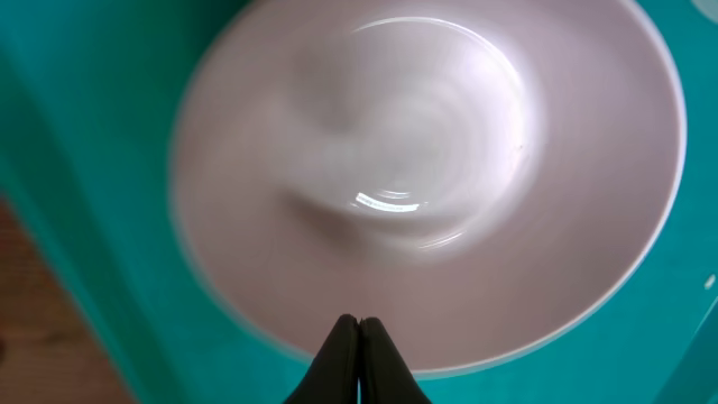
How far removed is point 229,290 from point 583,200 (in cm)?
15.0

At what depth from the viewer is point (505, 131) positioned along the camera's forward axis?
13.8 centimetres

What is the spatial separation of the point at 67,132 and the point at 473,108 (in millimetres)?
152

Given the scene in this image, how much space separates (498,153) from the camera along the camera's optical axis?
142mm

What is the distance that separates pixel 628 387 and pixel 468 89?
0.686 feet

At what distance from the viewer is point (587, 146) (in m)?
0.140

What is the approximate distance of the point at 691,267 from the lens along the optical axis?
165mm

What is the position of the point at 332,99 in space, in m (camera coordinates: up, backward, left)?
(0.037, -0.131, 0.010)

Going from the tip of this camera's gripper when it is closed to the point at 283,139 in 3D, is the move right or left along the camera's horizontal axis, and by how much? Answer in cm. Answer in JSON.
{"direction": "left", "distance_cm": 2.8}

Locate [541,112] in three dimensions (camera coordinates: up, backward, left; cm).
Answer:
(3.4, -13.5, -6.7)

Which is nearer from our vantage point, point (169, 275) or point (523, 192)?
point (523, 192)

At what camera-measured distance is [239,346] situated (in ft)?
0.618

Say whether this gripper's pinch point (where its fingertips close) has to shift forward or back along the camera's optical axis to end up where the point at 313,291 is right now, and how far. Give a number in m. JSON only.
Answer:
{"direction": "forward", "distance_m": 0.058}

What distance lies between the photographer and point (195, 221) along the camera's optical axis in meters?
0.142

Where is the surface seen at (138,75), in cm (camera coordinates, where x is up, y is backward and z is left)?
(4.4, -12.5, 7.7)

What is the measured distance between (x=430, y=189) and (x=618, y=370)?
168 millimetres

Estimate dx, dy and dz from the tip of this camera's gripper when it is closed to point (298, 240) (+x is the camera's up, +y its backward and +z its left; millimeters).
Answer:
(18, -54, 24)

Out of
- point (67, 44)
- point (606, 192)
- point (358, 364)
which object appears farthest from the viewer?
point (606, 192)

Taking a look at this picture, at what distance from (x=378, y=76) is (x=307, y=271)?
0.268 feet

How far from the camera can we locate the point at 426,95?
0.132m

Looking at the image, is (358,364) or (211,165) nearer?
(358,364)

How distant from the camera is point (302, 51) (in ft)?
0.401

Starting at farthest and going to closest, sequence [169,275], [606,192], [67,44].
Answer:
[169,275]
[606,192]
[67,44]

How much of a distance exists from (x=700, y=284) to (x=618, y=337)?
46 mm

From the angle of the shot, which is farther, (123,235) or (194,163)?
(123,235)

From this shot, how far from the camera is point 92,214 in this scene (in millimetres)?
152

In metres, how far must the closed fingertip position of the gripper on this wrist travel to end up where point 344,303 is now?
0.058
